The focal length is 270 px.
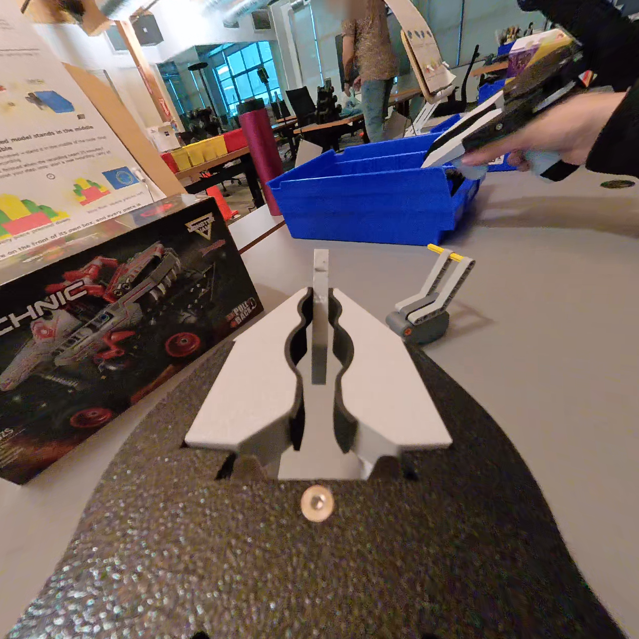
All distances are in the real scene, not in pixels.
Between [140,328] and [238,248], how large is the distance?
0.323 metres

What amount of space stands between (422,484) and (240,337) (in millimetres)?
71

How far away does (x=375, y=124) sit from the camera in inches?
106.70

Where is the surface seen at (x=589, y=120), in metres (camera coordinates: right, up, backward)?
(0.246, 0.181, -0.244)

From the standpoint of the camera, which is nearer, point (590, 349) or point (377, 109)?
point (590, 349)

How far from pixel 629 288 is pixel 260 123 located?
0.615 m

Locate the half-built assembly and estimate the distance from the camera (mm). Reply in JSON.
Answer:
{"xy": [423, 311], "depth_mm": 217}

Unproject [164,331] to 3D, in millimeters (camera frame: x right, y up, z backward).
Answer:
(-152, -12, -263)

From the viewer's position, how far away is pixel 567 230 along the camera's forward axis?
12.85 inches

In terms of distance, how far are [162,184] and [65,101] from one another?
12.2 cm

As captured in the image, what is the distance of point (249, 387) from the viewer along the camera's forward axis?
0.258ft

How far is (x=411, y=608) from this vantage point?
39 millimetres

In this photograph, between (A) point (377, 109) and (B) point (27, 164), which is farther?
(A) point (377, 109)

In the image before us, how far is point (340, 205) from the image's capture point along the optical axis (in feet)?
1.309

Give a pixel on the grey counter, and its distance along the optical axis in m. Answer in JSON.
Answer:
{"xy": [519, 397], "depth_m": 0.186}

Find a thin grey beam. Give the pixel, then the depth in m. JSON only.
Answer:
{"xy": [319, 311], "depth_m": 0.132}

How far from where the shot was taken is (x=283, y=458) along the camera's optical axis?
7.52 inches

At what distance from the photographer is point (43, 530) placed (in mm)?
191

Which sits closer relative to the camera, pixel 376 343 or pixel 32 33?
pixel 376 343

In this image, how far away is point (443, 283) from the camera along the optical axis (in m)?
0.302
